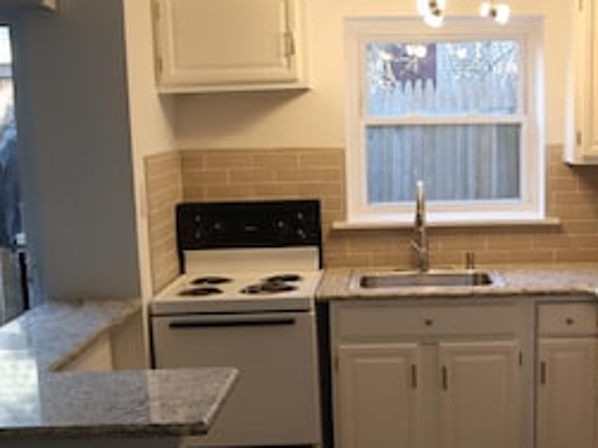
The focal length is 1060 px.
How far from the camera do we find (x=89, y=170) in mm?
4045

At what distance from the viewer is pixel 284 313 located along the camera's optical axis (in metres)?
4.08

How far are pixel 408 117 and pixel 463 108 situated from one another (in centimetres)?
25

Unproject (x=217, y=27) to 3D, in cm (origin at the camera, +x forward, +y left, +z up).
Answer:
(437, 30, 77)

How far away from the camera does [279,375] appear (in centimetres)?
411

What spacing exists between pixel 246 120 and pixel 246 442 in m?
1.43

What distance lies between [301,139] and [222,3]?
0.70 metres

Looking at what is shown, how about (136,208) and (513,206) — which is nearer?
(136,208)

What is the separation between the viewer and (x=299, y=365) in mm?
4097

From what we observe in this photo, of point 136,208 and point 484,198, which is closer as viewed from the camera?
point 136,208

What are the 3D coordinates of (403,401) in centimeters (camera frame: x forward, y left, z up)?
(415, -41, -70)

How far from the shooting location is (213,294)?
4.22m

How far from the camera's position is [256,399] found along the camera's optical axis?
4.12 m

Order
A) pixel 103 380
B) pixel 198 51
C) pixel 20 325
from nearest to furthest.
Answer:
pixel 103 380
pixel 20 325
pixel 198 51

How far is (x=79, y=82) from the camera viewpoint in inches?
158

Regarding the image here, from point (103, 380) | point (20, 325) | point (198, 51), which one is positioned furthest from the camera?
point (198, 51)

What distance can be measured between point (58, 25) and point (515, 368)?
6.89ft

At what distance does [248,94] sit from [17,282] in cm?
124

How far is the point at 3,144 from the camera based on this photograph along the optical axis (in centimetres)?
427

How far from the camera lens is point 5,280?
4373mm

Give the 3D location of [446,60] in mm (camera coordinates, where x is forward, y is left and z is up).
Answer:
(4811, -668, 734)

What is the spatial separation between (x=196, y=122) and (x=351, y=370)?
1.34 m
